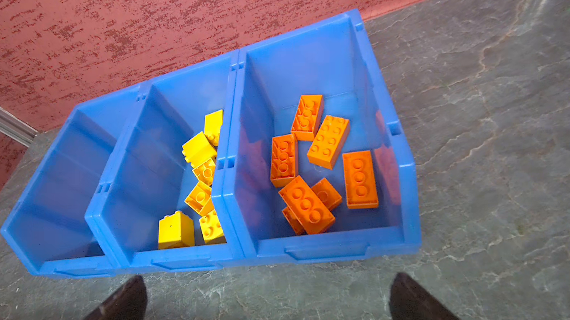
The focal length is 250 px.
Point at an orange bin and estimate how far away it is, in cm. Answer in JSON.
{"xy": [329, 247], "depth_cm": 22.0}
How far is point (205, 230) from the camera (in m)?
0.284
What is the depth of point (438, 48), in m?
0.363
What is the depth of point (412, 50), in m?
0.377
